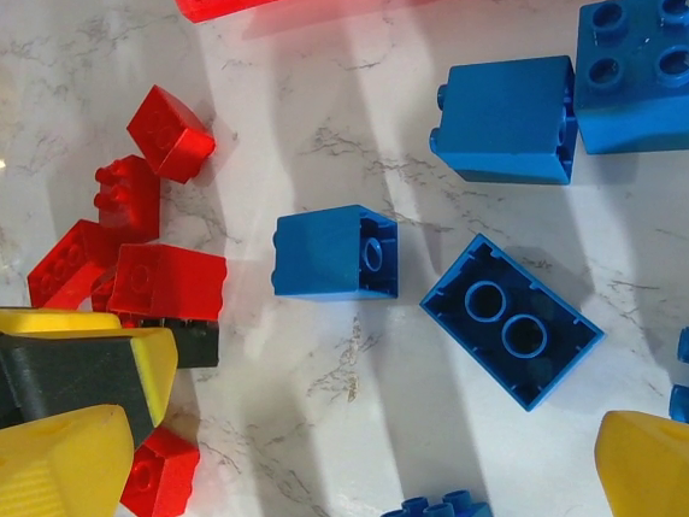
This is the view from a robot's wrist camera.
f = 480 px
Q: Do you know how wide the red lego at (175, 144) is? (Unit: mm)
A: Approximately 35 millimeters
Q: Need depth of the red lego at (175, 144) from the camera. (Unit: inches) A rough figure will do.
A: Approximately 10 inches
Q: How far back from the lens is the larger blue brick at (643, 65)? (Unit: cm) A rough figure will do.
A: Approximately 12 centimeters
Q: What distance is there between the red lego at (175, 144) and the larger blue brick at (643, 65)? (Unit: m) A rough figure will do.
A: Approximately 0.21 meters
